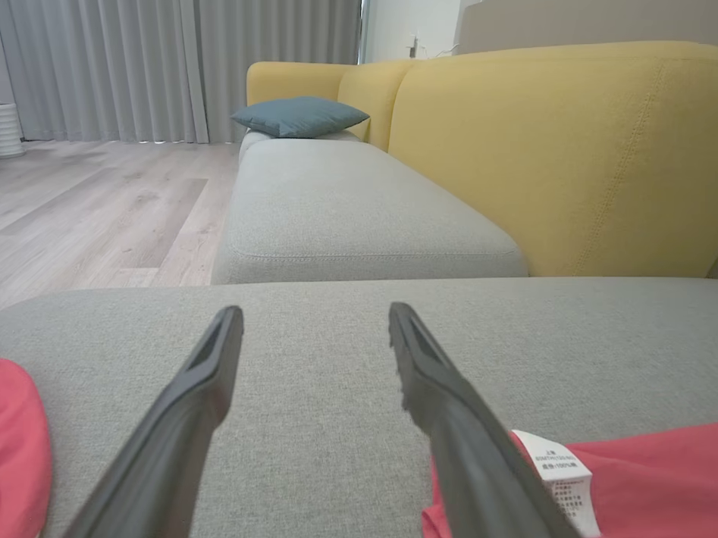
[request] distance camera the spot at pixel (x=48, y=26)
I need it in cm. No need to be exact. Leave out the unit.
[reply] 271
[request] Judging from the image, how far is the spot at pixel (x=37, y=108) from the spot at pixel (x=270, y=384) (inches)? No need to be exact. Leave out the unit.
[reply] 162
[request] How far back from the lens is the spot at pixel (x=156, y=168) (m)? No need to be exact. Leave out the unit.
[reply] 2.36
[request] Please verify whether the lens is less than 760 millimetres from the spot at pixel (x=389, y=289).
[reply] Yes
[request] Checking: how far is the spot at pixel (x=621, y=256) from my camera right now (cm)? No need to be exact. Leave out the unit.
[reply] 66
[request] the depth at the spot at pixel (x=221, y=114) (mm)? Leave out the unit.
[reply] 3333
